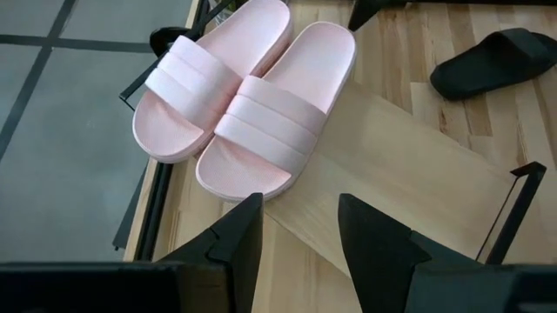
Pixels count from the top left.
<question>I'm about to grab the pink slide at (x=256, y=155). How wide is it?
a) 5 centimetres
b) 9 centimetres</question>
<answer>b</answer>
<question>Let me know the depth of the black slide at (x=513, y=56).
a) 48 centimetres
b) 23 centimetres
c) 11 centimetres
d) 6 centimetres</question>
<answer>a</answer>
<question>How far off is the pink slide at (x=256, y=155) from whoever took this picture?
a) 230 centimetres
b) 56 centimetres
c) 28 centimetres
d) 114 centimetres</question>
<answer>c</answer>
